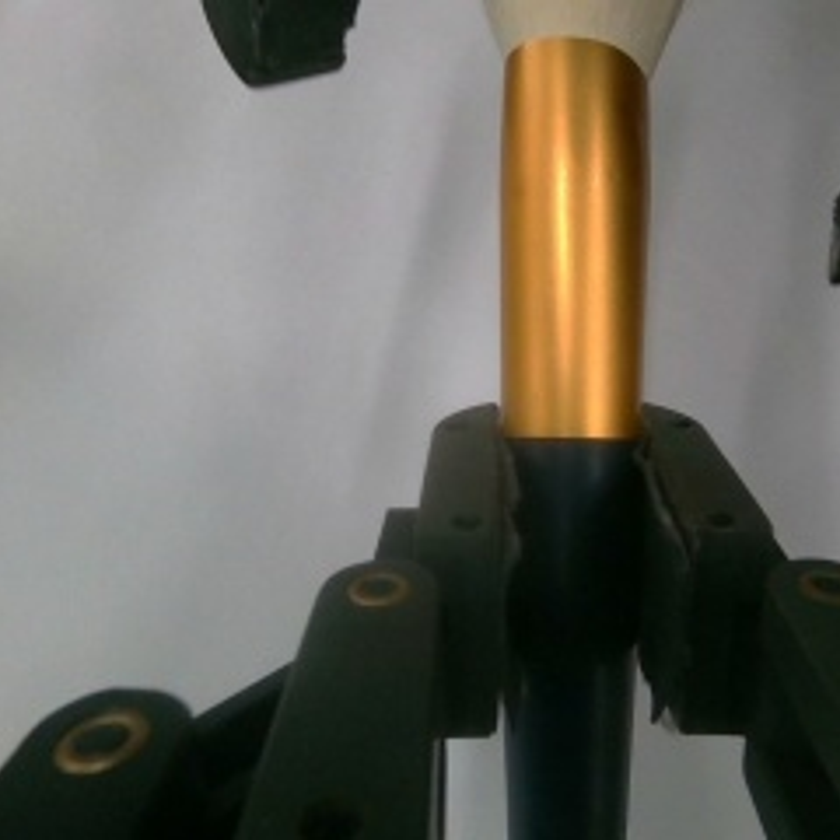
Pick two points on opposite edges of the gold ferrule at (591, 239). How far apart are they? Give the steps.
Real span ≈ 1.5 cm
Edge pixels: (502, 239), (645, 239)
Span in the image = 645 − 502 = 143 px
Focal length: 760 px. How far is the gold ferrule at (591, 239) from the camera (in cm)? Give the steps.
Distance = focal length × real span / span in the image = 760 × 1.5 / 143 = 8.0 cm
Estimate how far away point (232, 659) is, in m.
0.14
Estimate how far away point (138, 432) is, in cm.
15.8
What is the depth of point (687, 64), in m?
0.21
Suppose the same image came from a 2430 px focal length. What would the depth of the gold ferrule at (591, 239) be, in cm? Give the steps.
Distance = focal length × real span / span in the image = 2430 × 1.5 / 143 = 25.5 cm
